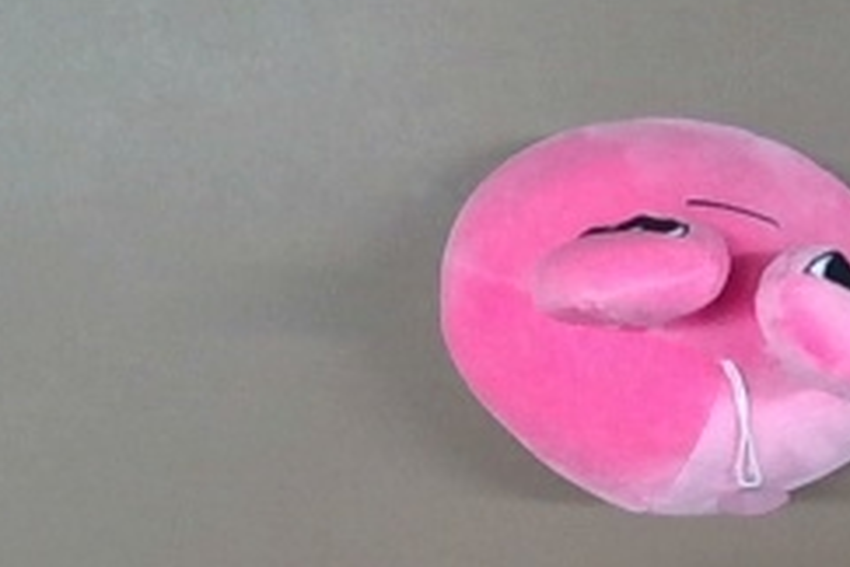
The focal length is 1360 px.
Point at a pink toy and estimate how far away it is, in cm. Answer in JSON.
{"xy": [676, 313], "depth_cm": 42.3}
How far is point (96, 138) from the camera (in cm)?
58.2
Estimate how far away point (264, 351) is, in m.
0.598
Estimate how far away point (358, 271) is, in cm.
58.9
